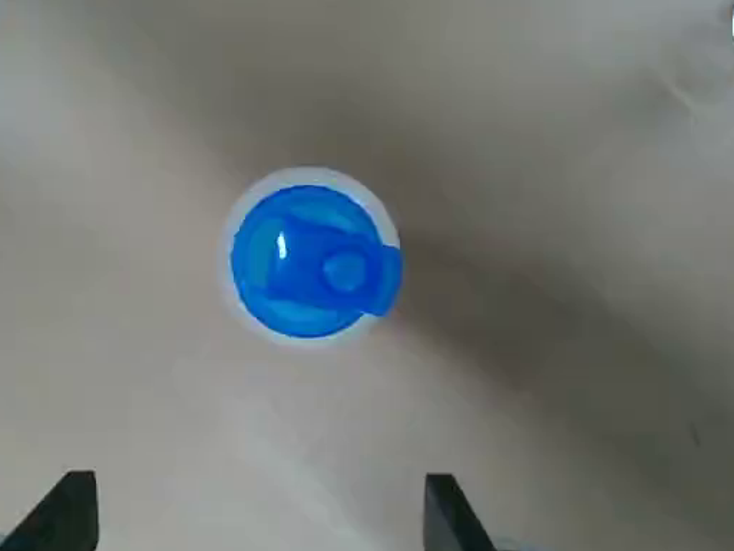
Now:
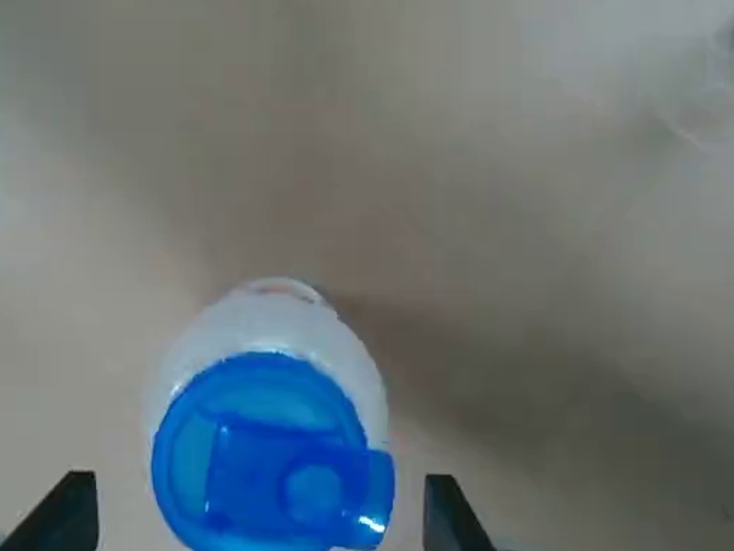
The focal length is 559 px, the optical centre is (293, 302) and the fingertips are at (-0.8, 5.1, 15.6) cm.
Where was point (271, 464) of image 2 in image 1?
[314, 259]
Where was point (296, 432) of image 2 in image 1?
[335, 230]
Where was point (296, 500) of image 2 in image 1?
[329, 284]
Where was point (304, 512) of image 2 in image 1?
[334, 293]
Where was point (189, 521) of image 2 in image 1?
[256, 296]
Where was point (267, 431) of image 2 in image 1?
[314, 228]
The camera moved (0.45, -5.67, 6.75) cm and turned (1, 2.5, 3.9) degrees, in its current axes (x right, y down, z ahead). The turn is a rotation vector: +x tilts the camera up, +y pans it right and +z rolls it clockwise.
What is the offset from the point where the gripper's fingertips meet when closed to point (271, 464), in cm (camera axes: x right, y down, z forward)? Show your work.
Same point in image 1: (314, 259)
Lens distortion: small
Corrected for the turn = (314, 259) rotated by (-1, -2.5, -3.9) degrees = (287, 268)
Shift in y = 268 - 464 = -196 px
Pixels from centre = 268 - 302 = -34 px
Depth = (focal length * move down - pixels from centre * move ahead) / shift = (559 * (-5.67) - (-34) * 6.75) / (-196) = (-3169.53 - (-229.5)) / (-196) = -2940.03 / (-196) = 15.0 cm
Right of the camera = (x - centre x) * depth / focal length = (271 - 293) * 15.0 / 559 = -0.6 cm
Down from the camera = (y - centre y) * depth / focal length = (464 - 302) * 15.0 / 559 = 4.3 cm
From the fingertips = (right, down, depth) - fingertips = (-0.6, 4.3, 15.0) - (-0.8, 5.1, 15.6) = (0.2, -0.8, -0.6) cm
Would the fingertips close on that exact spot? yes
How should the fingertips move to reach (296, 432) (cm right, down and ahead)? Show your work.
Same point in image 1: (335, 230)
Lens distortion: small
Corrected for the turn = (335, 230) rotated by (-1, -2.5, -3.9) degrees = (306, 238)
Shift in y = 238 - 432 = -194 px
Pixels from centre = 238 - 302 = -64 px
Depth = (focal length * move down - pixels from centre * move ahead) / shift = (559 * (-5.67) - (-64) * 6.75) / (-194) = (-3169.53 - (-432)) / (-194) = -2737.53 / (-194) = 14.1 cm
Right of the camera = (x - centre x) * depth / focal length = (296 - 293) * 14.1 / 559 = 0.1 cm
Down from the camera = (y - centre y) * depth / focal length = (432 - 302) * 14.1 / 559 = 3.3 cm
From the fingertips = (right, down, depth) - fingertips = (0.1, 3.3, 14.1) - (-0.8, 5.1, 15.6) = (0.9, -1.8, -1.5) cm
Would the fingertips close on that exact spot? no
